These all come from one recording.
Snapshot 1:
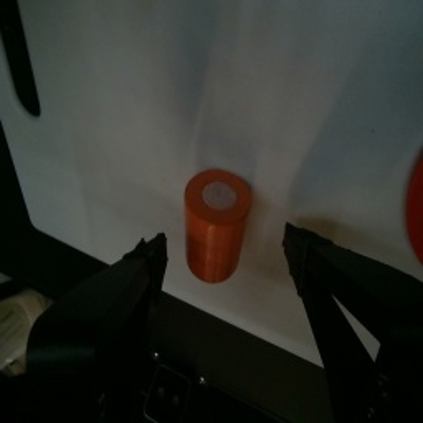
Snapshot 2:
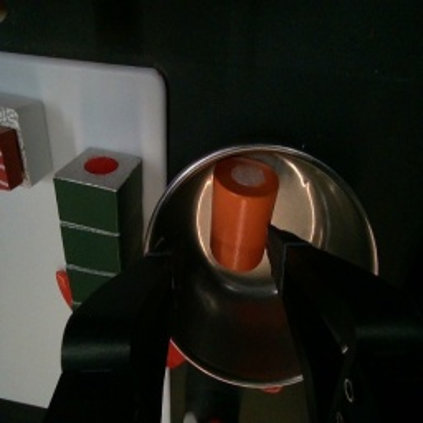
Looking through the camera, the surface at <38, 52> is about 14.9cm away.
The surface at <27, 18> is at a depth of 14.4cm.
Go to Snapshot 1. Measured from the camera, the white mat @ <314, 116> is 13.1cm away.
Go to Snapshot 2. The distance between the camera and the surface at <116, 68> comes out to 14.5cm.
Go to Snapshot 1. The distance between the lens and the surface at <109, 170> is 19.5cm.
